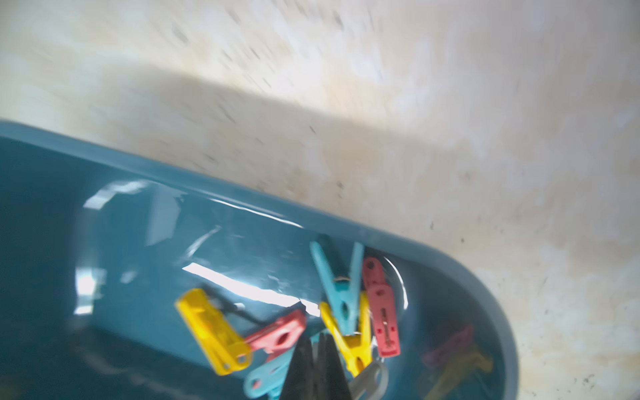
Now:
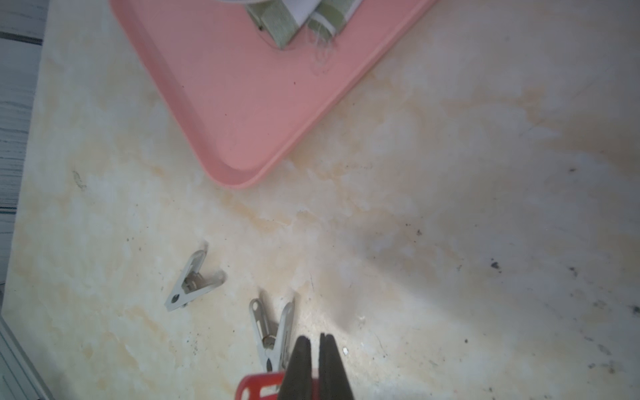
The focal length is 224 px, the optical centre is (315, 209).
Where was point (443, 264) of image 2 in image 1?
out of view
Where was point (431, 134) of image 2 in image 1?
out of view
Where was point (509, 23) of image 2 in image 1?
out of view
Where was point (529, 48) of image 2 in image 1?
out of view
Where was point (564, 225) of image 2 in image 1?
out of view
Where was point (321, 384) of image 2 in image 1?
on the gripper
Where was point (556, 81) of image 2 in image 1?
out of view
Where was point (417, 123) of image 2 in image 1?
out of view
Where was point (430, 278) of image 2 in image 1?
out of view
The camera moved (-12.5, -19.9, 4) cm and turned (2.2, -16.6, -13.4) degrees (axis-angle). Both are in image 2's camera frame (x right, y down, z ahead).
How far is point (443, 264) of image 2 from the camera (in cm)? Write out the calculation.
Match in image 1: out of view, so can't triangulate
Depth by eye: about 12.2 cm
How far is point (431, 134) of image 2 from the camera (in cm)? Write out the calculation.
Match in image 1: out of view, so can't triangulate
Depth by eye: about 12.2 cm
